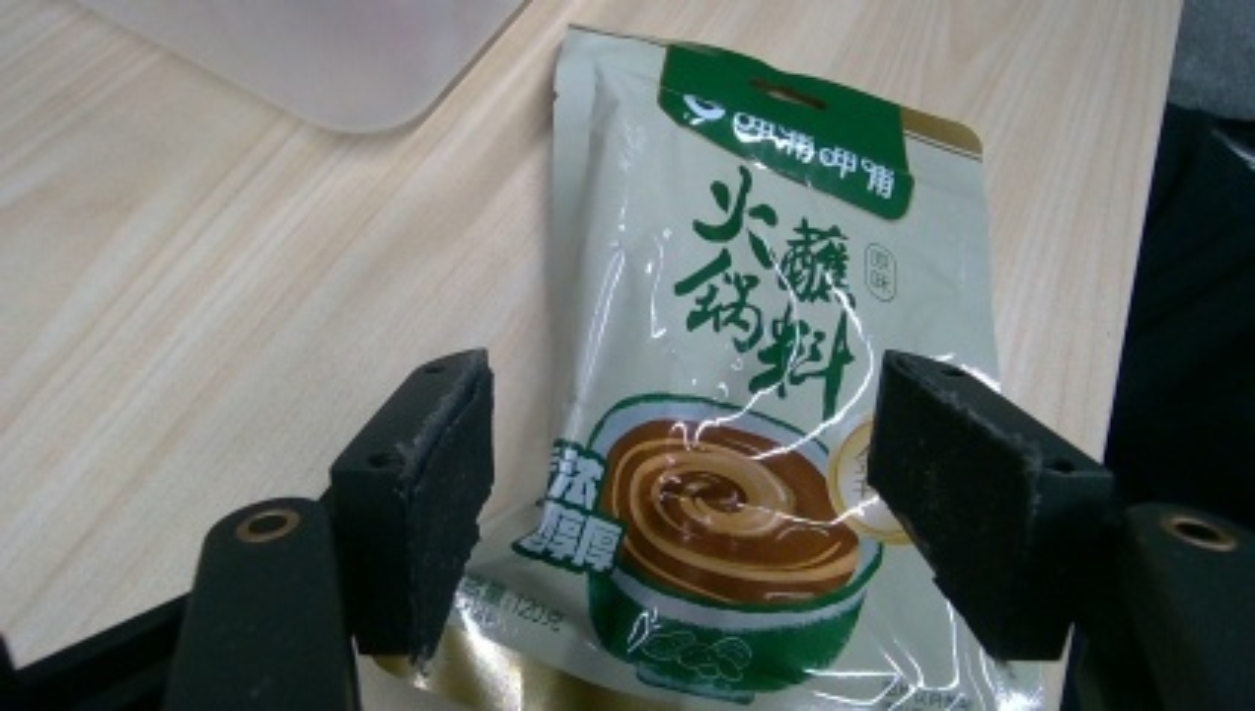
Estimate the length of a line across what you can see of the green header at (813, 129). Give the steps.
Actual size ≈ 7.3 cm
Edge pixels: (664, 69), (908, 168)
Size in the image = √((908 - 664)² + (168 - 69)²) = 263 px
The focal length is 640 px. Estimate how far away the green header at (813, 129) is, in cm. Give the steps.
Depth = focal length · actual size / size in the image = 640 · 7.3 / 263 = 17.8 cm
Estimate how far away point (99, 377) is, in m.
0.14
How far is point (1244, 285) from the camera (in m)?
0.27
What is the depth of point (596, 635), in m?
0.12
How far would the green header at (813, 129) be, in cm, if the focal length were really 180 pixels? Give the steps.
Depth = focal length · actual size / size in the image = 180 · 7.3 / 263 = 5.0 cm
